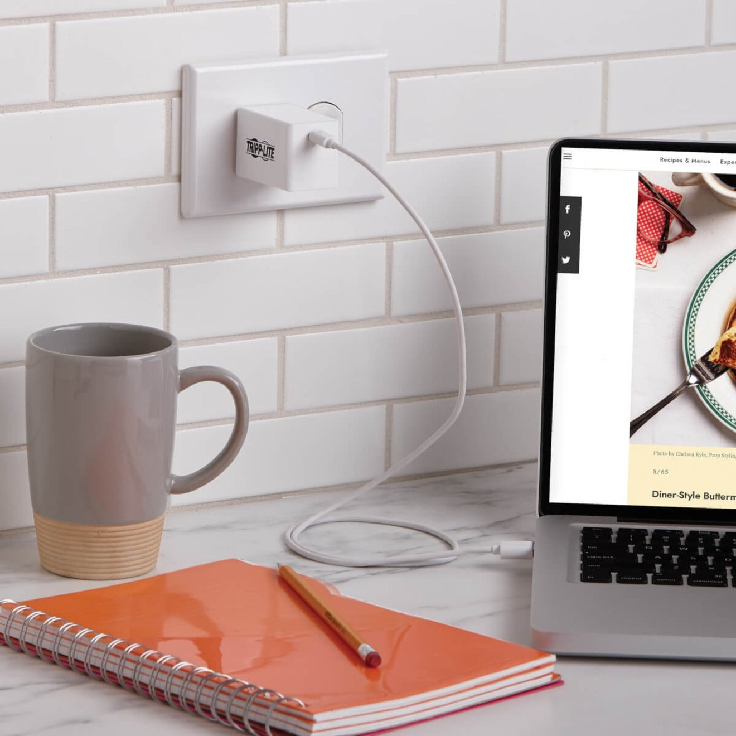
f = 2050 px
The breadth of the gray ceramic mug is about 5 in.
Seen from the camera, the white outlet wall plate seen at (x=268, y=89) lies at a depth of 41 in.
